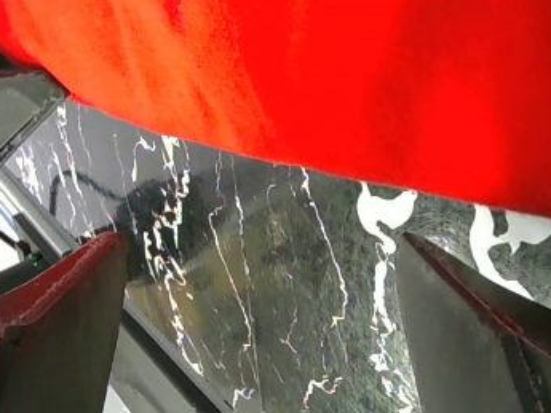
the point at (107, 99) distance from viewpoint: 206 mm
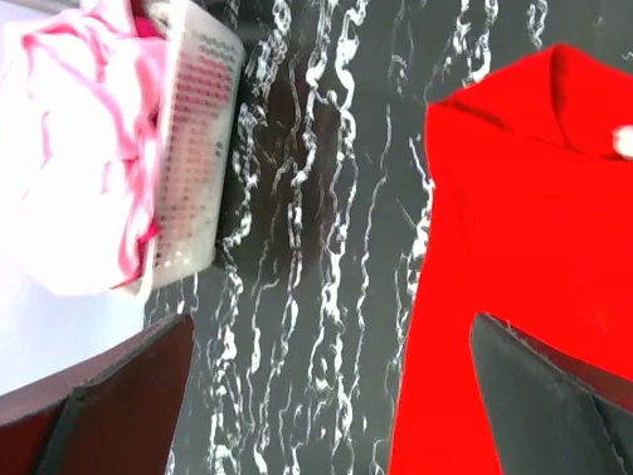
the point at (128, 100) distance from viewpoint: 482 mm
